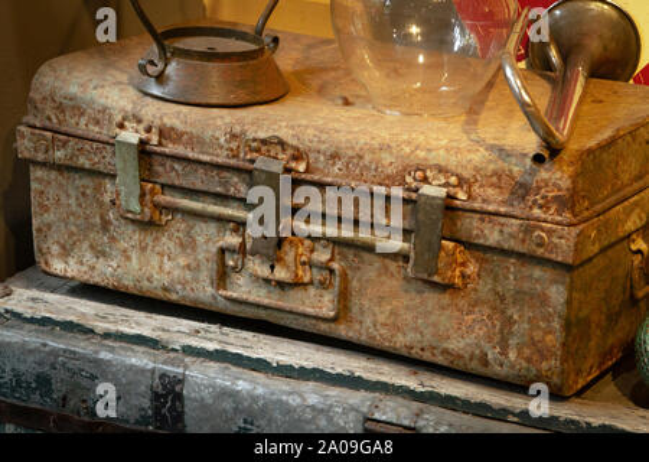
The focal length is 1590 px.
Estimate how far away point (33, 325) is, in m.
1.735
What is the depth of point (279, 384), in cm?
161.7
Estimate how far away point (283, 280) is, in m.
1.667
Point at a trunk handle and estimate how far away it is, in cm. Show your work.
Position in the image: (274, 303)
Opposite edges: (217, 273), (343, 301)
Size in pixels = √((343 − 217)² + (301 − 273)²) = 129 px
True size ≈ 13.5 cm
Depth = focal length × true size / size in pixels = 1590 × 13.5 / 129 = 166.4 cm
